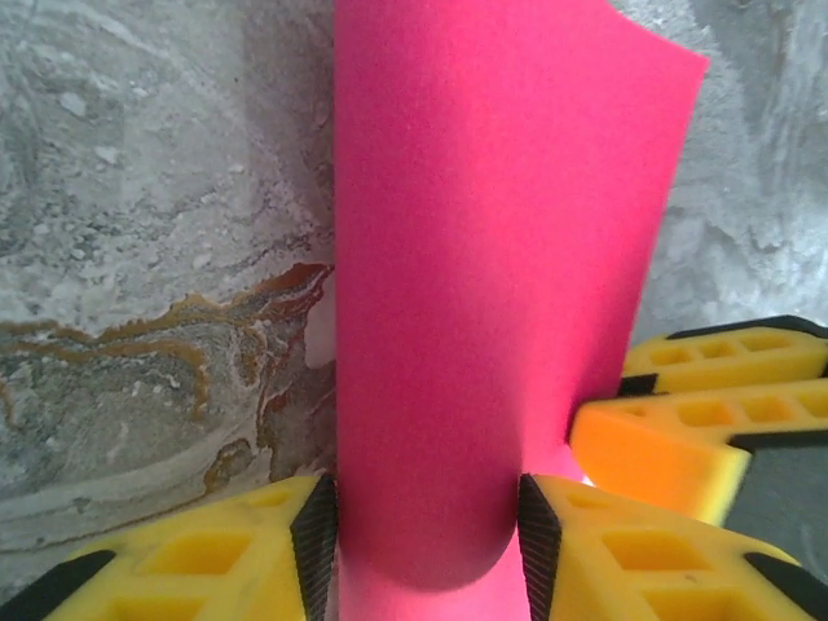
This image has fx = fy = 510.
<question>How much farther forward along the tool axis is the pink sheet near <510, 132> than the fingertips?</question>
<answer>0.8 in from the fingertips.</answer>
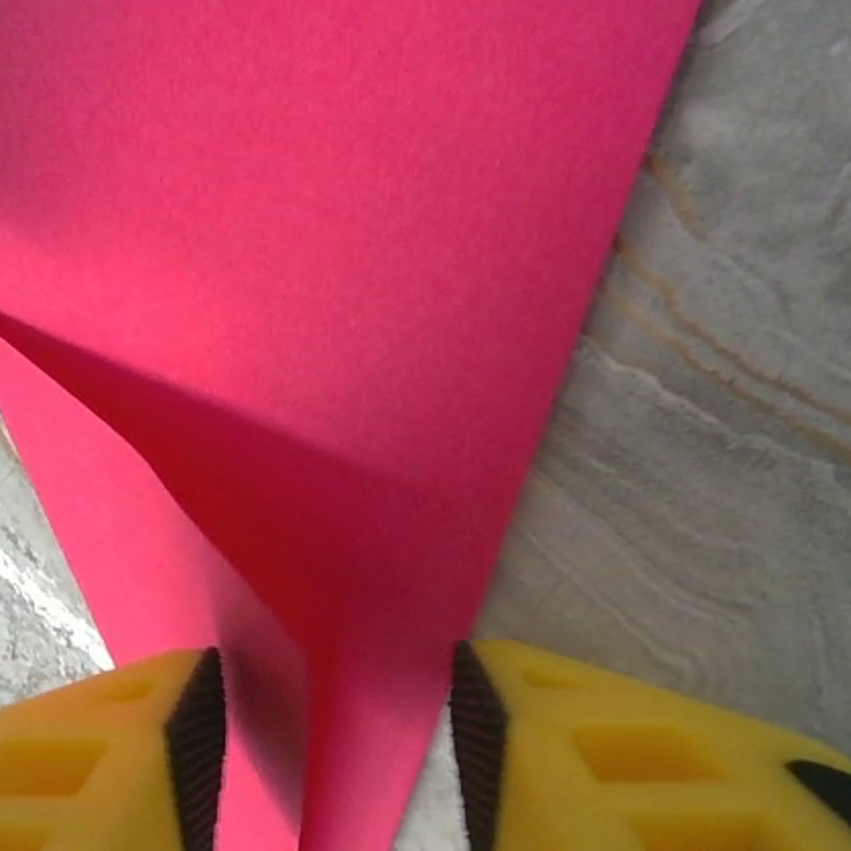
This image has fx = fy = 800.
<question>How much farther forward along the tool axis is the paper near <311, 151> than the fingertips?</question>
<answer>1.2 in from the fingertips.</answer>
